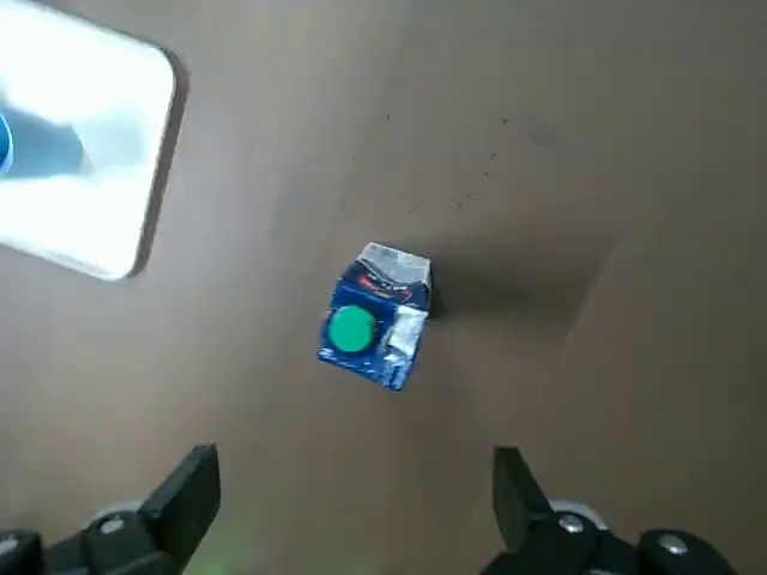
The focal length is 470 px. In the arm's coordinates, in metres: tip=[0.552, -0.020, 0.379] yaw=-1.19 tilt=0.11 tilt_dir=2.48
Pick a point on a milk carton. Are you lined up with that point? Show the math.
Milk carton: at (373, 318)
Going straight down, the gripper lands at: (397, 321)
Gap right in the picture ≈ -0.019 m
Gap up in the picture ≈ 0.002 m
Picture right, in the arm's axes = (cos(yaw), sin(yaw)) = (cos(-1.19), sin(-1.19)) = (0.372, -0.928)
Picture up, in the arm's axes = (-sin(yaw), cos(yaw)) = (0.928, 0.372)
Move = gap right · picture right + gap up · picture up = -0.019 · (0.372, -0.928) + 0.002 · (0.928, 0.372) = (-0.005, 0.018) m
New position = tip + move = (0.552, -0.020) + (-0.005, 0.018) = (0.547, -0.002) m
Distance to move = √((-0.005)² + 0.018²) = 0.019 m
Lined up (within 0.02 m)? 0.019 < 0.02, so yes
